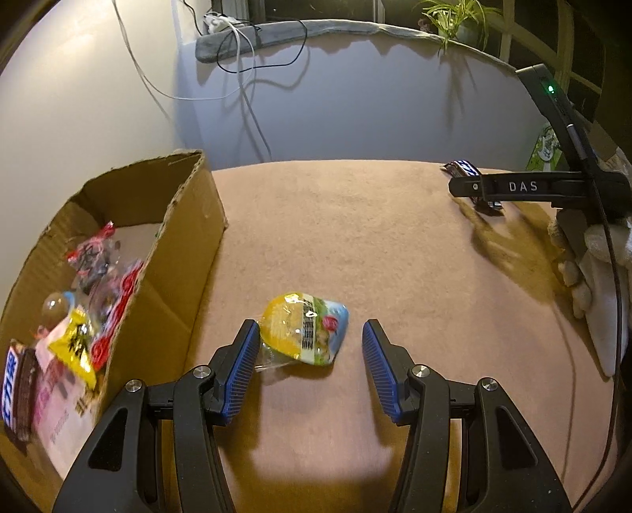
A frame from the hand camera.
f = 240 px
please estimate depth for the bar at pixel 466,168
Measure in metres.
0.200 metres.

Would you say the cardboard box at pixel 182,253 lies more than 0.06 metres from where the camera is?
Yes.

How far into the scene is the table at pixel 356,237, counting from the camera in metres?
0.169 metres.

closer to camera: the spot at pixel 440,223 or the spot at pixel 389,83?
The spot at pixel 440,223.

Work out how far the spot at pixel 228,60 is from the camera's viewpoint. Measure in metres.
0.397 metres.

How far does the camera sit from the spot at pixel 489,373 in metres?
0.101 metres.

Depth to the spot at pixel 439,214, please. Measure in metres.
0.183 metres.

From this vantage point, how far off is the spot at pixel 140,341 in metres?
0.075 metres.

